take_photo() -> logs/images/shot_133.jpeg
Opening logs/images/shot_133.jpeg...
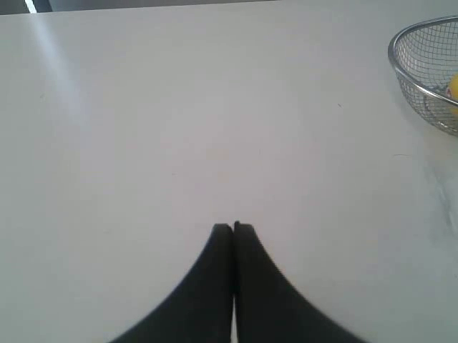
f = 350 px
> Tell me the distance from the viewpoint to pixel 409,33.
Approx. 15.4 in.
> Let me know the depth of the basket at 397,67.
Approx. 13.4 in.
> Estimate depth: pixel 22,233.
Approx. 12.0 in.
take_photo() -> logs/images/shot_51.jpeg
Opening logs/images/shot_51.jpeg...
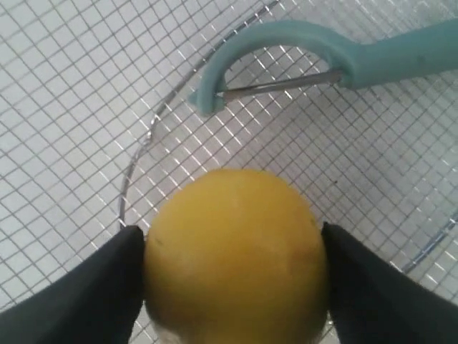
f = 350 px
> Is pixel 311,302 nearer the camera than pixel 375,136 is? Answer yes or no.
Yes.
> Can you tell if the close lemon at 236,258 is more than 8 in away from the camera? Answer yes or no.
No.
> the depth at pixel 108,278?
Approx. 3.6 in.
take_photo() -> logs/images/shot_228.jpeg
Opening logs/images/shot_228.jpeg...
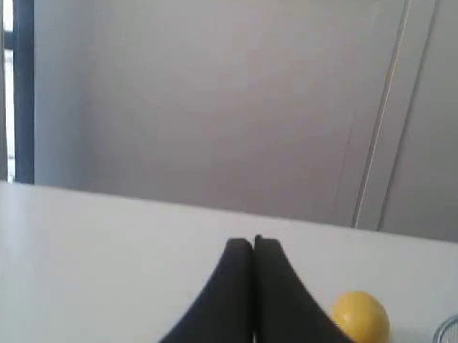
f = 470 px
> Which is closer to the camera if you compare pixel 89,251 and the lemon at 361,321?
The lemon at 361,321.
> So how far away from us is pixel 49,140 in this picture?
Approx. 42.0 in.
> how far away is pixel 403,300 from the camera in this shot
Approx. 22.4 in.
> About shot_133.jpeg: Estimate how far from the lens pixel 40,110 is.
Approx. 17.2 in.
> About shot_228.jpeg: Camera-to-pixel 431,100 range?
Approx. 38.3 in.
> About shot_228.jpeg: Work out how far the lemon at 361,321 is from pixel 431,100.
Approx. 26.5 in.
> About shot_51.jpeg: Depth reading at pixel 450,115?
Approx. 6.4 in.
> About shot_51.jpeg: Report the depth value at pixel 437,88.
Approx. 6.5 in.
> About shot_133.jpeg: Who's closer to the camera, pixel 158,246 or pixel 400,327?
Pixel 400,327.
